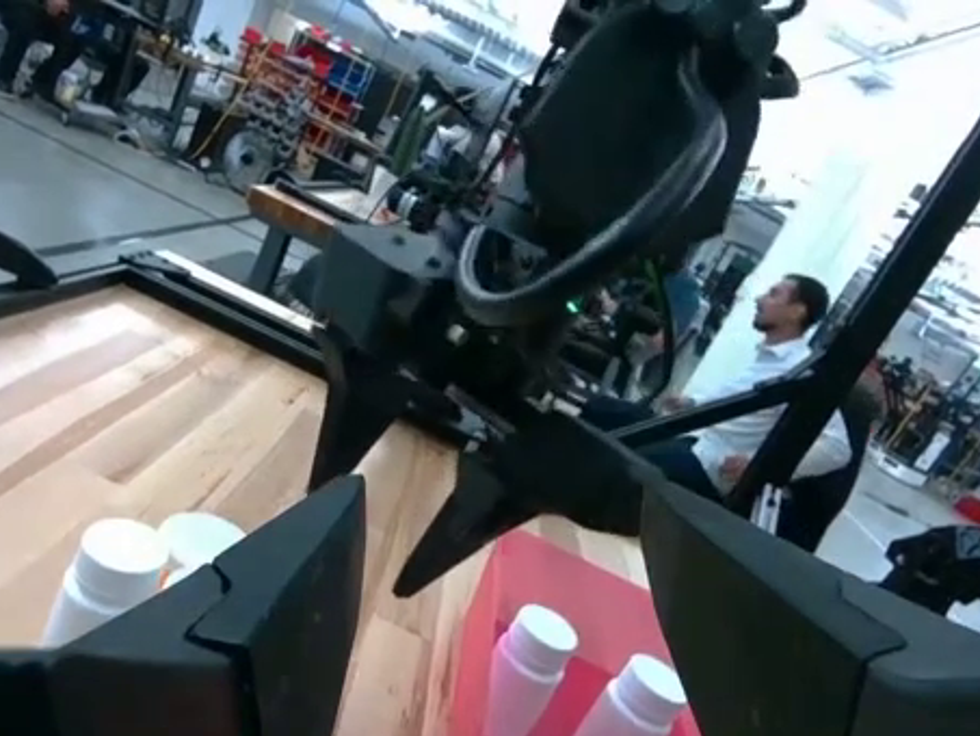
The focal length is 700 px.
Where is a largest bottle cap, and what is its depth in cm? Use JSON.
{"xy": [122, 559], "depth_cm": 28.8}
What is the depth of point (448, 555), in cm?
28.0
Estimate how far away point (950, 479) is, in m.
4.320
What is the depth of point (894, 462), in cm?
447.6
